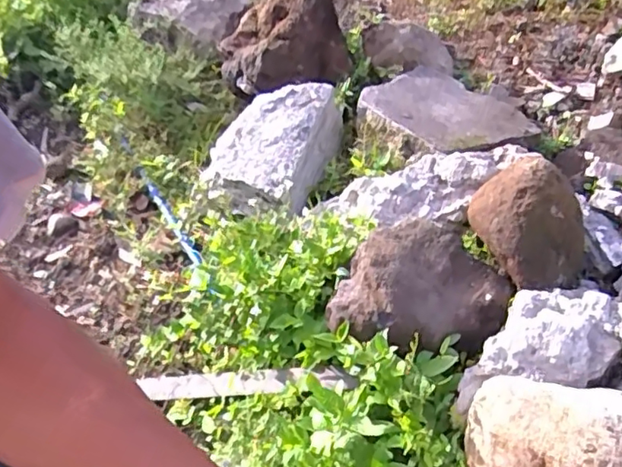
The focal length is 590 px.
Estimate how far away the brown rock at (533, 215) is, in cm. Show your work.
Endpoints: (526, 157), (526, 289)
True size ≈ 24.5 cm
Size in pixels = 289 - 157 = 132 px
Distance from the camera = focal length · true size / size in pixels = 590 · 24.5 / 132 = 109.5 cm
